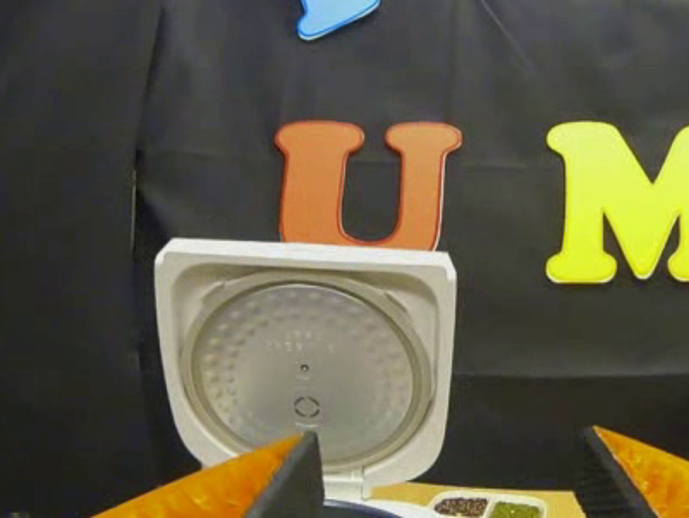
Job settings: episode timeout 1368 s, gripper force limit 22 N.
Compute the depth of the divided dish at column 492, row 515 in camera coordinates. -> approximately 63 centimetres
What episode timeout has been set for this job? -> 1368 s
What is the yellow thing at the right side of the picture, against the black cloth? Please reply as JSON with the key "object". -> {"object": "letter M"}
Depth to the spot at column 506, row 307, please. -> approximately 83 centimetres
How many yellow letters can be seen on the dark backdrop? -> One
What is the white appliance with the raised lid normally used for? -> Cooking rice
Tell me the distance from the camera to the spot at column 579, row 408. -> approximately 79 centimetres
